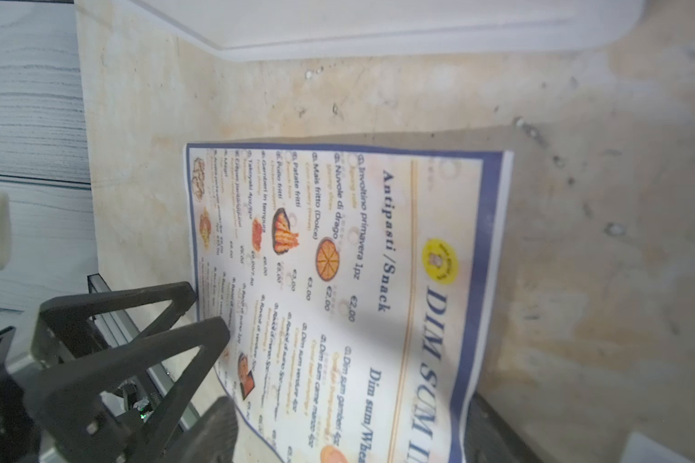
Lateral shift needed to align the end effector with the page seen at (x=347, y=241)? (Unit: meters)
0.002 m to the left, more or less.
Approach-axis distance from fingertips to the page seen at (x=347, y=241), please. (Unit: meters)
Roughly 0.041 m ahead of the tips.
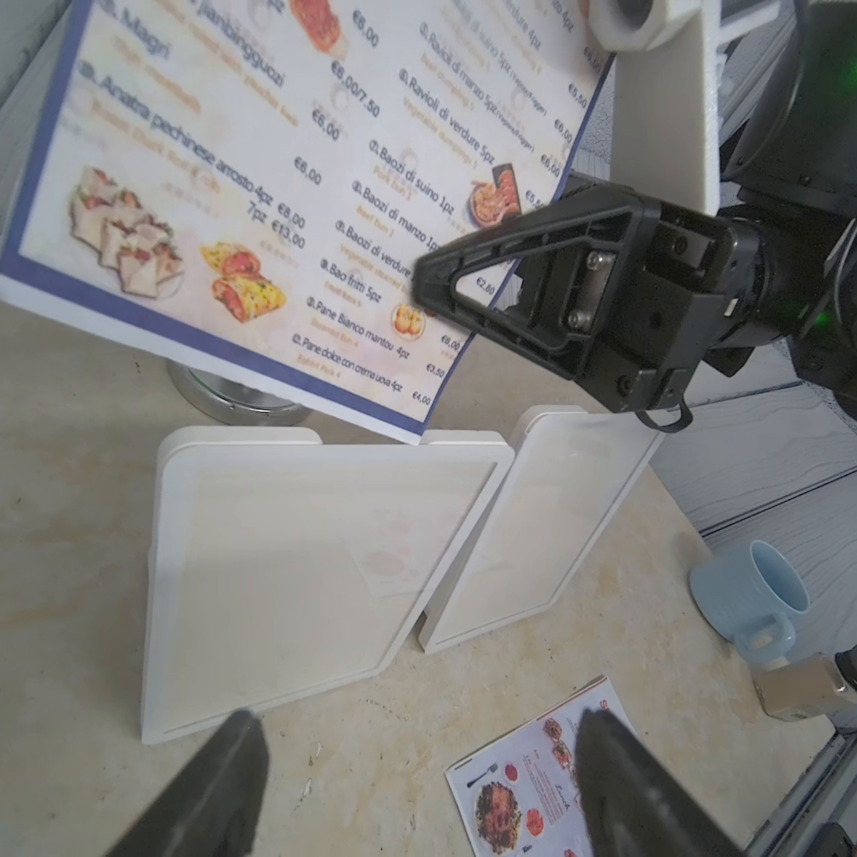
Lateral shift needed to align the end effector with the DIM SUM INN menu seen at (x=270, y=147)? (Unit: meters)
0.037 m to the left, more or less.
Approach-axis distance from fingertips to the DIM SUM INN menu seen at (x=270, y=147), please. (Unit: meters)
Roughly 0.086 m ahead of the tips.
